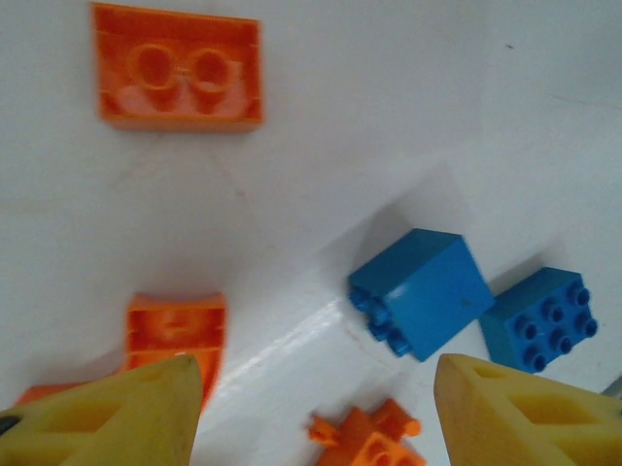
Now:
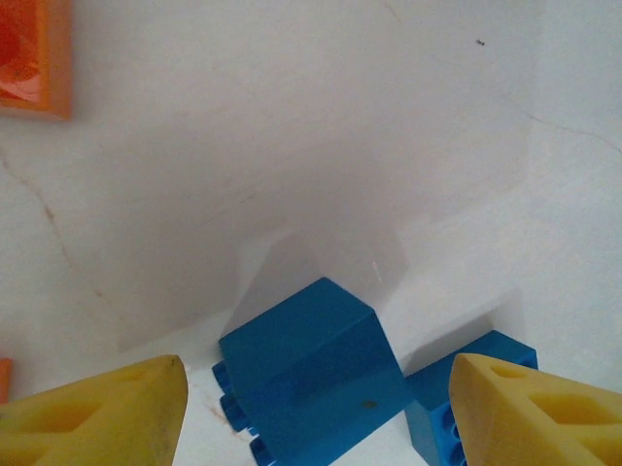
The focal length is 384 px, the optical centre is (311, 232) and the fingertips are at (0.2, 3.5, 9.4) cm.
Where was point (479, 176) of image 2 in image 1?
[518, 148]
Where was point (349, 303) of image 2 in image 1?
[440, 237]
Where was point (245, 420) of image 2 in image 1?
[387, 311]
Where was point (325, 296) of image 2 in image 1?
[420, 237]
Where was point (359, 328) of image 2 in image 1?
[453, 249]
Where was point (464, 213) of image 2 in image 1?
[509, 177]
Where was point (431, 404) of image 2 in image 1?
[502, 316]
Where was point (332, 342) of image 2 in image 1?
[437, 259]
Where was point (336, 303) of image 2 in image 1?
[431, 239]
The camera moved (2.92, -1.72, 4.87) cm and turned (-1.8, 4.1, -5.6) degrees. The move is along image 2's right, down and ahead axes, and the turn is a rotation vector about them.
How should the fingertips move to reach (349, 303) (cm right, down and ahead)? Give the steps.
In image 1: (440, 237)
Lens distortion: small
Corrected for the turn = (440, 237) rotated by (1.8, -4.1, 5.6) degrees = (410, 236)
Shift in y = 236 - 303 = -67 px
Pixels from centre = 236 - 232 = 4 px
Depth = (focal length · move down - pixels from centre · move ahead) / shift = (384 · (-1.72) - 4 · 4.87) / (-67) = (-660.48 - 19.48) / (-67) = -679.96 / (-67) = 10.1 cm
Right of the camera = (x - centre x) · depth / focal length = (349 - 311) · 10.1 / 384 = 1.0 cm
Down from the camera = (y - centre y) · depth / focal length = (303 - 232) · 10.1 / 384 = 1.9 cm
From the fingertips = (right, down, depth) - fingertips = (1.0, 1.9, 10.1) - (0.2, 3.5, 9.4) = (0.8, -1.6, 0.7) cm
Between the fingers? maybe
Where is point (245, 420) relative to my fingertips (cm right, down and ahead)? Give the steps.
In image 1: (387, 311)
Lens distortion: small
Corrected for the turn = (387, 311) rotated by (1.8, -4.1, 5.6) degrees = (351, 303)
Shift in y = 303 - 420 = -117 px
Pixels from centre = 303 - 232 = 71 px
Depth = (focal length · move down - pixels from centre · move ahead) / shift = (384 · (-1.72) - 71 · 4.87) / (-117) = (-660.48 - 345.77) / (-117) = -1006.25 / (-117) = 8.6 cm
Right of the camera = (x - centre x) · depth / focal length = (245 - 311) · 8.6 / 384 = -1.5 cm
Down from the camera = (y - centre y) · depth / focal length = (420 - 232) · 8.6 / 384 = 4.2 cm
From the fingertips = (right, down, depth) - fingertips = (-1.5, 4.2, 8.6) - (0.2, 3.5, 9.4) = (-1.7, 0.7, -0.8) cm
Between the fingers? yes
